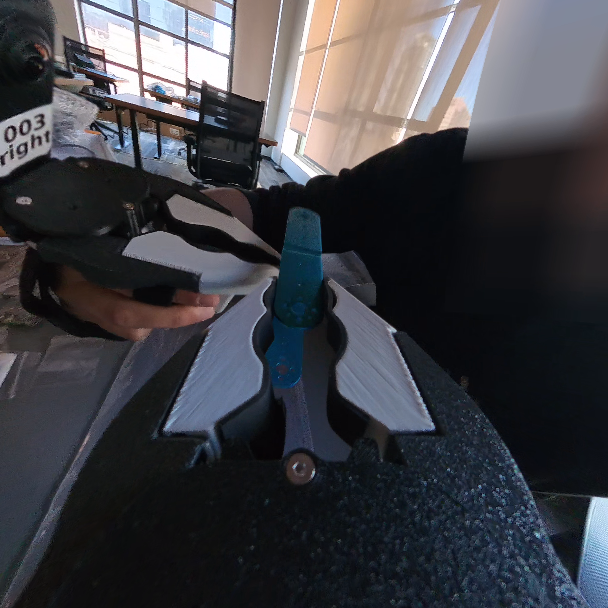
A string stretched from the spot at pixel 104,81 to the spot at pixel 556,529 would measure 474.0 cm.
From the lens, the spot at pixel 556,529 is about 38.3 cm away.
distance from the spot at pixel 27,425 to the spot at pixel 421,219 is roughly 44.3 cm
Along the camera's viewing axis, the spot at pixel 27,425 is 18.5 cm out.
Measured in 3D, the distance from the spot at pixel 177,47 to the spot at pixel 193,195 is 632.7 cm.
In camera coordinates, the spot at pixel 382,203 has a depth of 37.3 cm.
